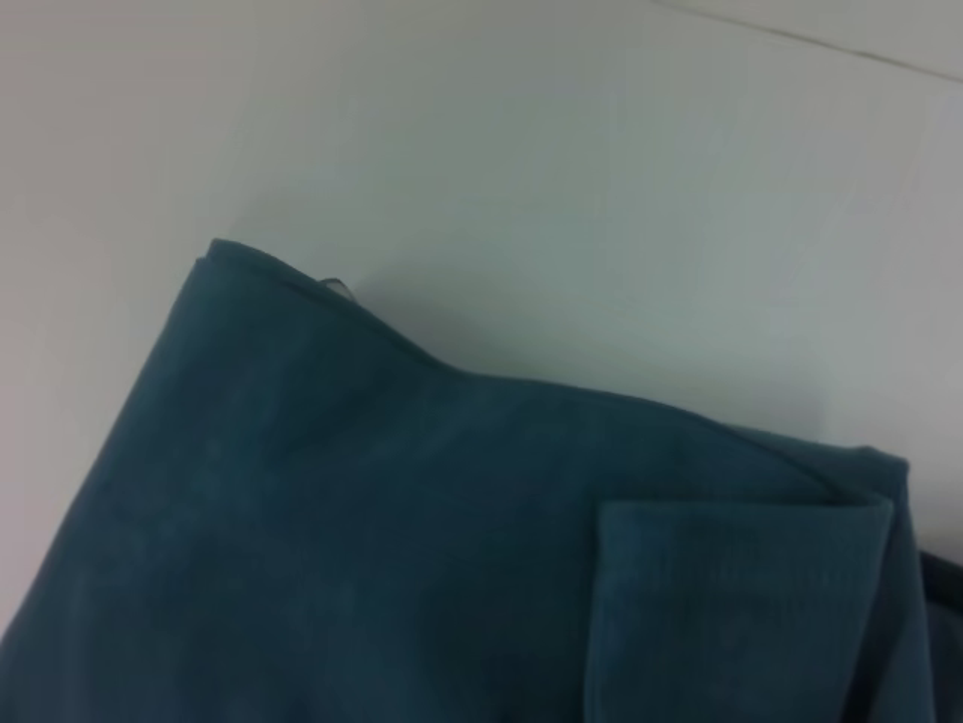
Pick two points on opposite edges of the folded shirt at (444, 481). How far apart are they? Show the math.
Physical span ≈ 20.0 cm
Opposite edges: (85, 481), (906, 481)
Span in pixels = 906 - 85 = 821 px
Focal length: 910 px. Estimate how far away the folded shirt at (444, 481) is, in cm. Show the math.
Distance from the camera = focal length × physical span / span in pixels = 910 × 20.0 / 821 = 22.2 cm
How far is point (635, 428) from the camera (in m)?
0.212
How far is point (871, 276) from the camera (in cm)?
28.4
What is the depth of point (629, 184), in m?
0.315
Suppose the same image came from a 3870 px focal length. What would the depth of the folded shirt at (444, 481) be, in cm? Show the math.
Distance from the camera = focal length × physical span / span in pixels = 3870 × 20.0 / 821 = 94.3 cm
